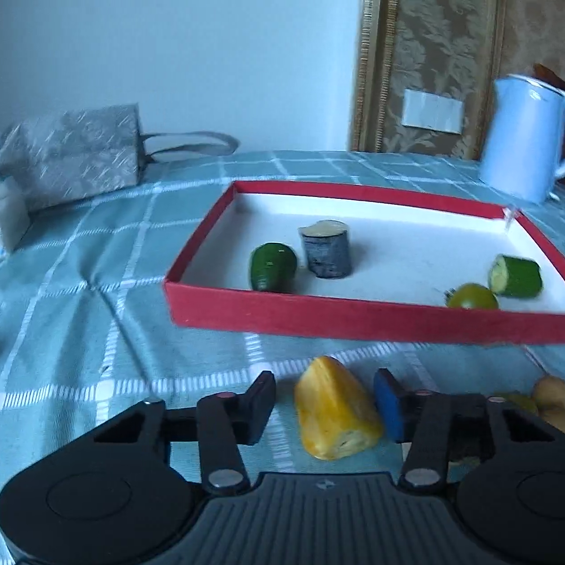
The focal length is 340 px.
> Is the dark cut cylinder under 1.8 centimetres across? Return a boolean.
False
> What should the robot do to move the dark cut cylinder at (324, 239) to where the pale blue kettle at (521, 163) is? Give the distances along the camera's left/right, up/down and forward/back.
Right 35.7 centimetres; up 20.5 centimetres; forward 26.5 centimetres
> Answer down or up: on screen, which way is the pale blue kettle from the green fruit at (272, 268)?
Up
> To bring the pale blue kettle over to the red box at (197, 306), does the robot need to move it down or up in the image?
Down
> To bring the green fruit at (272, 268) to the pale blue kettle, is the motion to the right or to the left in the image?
Right
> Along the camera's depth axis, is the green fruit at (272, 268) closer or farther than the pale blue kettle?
Closer
